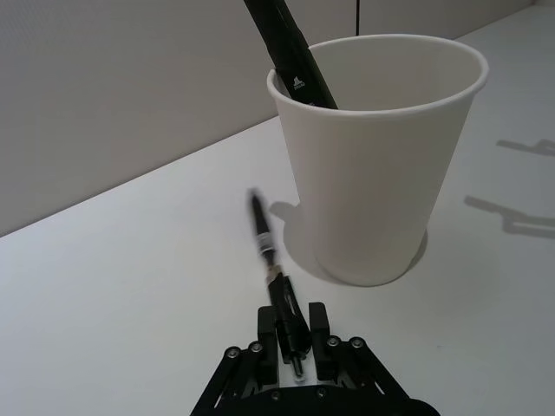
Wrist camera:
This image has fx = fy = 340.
farther from camera (the cup @ 382,173 vs the pen @ 264,247): the pen
farther from camera (the point at 521,343 vs the point at 81,108): the point at 81,108
farther from camera (the point at 452,308 vs the point at 47,104): the point at 47,104
farther from camera (the point at 399,179 vs the point at 136,144): the point at 136,144
estimated 3D distance, the pen @ 264,247 to the point at 47,104: 0.190 m
the point at 350,107 camera distance: 0.193 m
real distance the point at 399,179 to the point at 136,144: 0.242 m
